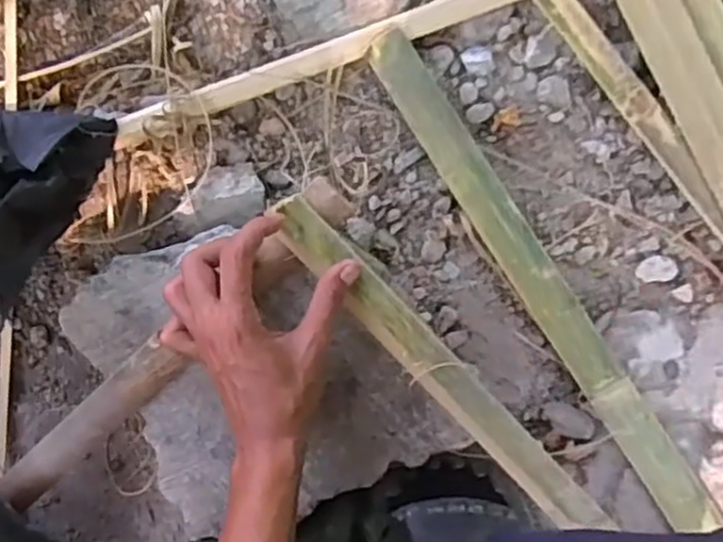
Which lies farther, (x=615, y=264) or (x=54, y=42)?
(x=615, y=264)

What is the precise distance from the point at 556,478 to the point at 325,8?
1.305 feet

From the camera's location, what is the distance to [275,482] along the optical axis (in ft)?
1.513

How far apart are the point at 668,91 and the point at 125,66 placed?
418mm

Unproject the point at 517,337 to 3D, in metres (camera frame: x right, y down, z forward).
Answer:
(0.122, 0.057, 0.650)

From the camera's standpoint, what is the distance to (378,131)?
0.624 m

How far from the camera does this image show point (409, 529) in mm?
596

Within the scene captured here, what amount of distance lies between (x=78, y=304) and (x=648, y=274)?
0.458m

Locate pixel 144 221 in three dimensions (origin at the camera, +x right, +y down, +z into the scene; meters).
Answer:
(-0.181, -0.041, 0.590)

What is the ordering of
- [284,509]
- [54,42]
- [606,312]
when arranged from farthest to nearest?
[606,312]
[54,42]
[284,509]

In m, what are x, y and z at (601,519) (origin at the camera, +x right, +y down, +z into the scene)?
(0.167, 0.181, 0.570)

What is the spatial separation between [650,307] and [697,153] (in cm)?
12.6

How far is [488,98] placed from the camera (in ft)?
2.083

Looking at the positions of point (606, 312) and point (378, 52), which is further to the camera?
point (606, 312)

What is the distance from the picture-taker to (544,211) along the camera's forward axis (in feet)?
2.136

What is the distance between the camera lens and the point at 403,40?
594 millimetres

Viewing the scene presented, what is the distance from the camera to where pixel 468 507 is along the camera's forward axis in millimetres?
605

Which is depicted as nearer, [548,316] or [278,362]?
[278,362]

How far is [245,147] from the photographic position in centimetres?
61.3

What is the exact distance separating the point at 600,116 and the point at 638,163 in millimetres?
49

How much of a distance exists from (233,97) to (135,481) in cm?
33.4

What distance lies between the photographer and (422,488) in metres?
0.615

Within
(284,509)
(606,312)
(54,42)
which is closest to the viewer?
(284,509)
